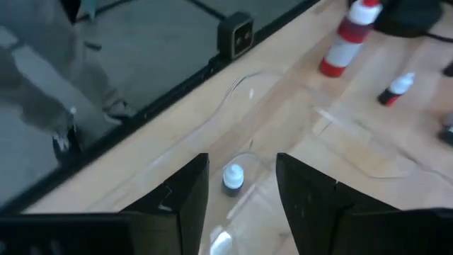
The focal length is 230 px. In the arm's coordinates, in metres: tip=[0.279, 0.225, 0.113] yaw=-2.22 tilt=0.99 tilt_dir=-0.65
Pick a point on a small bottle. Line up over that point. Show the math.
Small bottle: pixel (400, 86)
Where the gripper would land: (237, 226)
Offset right in the image ≈ 0.197 m
Offset up in the image ≈ 0.151 m
Image right, in the arm's axes = (cos(yaw), sin(yaw)) = (cos(-2.22), sin(-2.22)) = (-0.605, -0.797)
Image up, in the arm's axes = (-sin(yaw), cos(yaw)) = (0.797, -0.605)
Move = offset right × image right + offset up × image up = 0.197 × (-0.605, -0.797) + 0.151 × (0.797, -0.605) = (0.001, -0.248) m
Target = tip + move = (0.279, 0.225) + (0.001, -0.248) = (0.280, -0.023) m
Length of the move = √(0.001² + (-0.248)²) = 0.248 m
Already lined up (within 0.02 m)? 0.248 ≥ 0.02, so no
